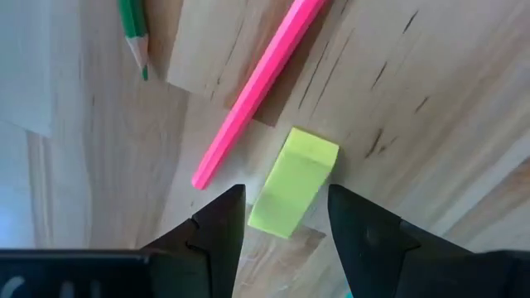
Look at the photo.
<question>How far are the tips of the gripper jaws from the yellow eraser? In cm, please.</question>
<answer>About 0.7 centimetres.</answer>
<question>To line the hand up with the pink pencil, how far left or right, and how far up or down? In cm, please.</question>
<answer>Shift 1.3 centimetres left and 4.5 centimetres up.</answer>
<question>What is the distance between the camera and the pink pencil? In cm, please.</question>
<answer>I'd say 9.2 centimetres.</answer>
